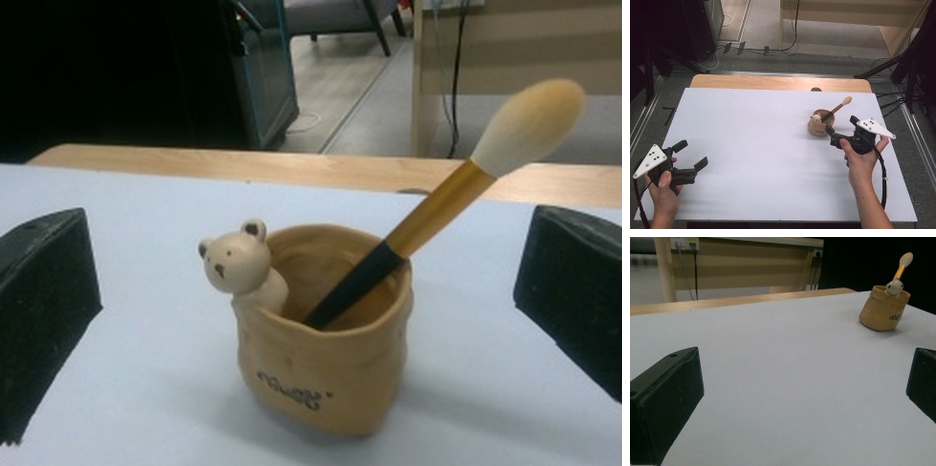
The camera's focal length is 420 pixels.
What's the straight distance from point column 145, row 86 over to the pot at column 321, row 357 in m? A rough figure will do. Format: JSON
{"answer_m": 1.50}

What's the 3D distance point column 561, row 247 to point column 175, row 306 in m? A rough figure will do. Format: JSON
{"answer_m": 0.25}

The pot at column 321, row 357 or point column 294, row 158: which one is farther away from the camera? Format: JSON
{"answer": "point column 294, row 158"}

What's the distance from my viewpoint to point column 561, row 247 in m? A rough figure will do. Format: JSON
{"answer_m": 0.08}

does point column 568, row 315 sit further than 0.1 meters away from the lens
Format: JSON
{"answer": false}

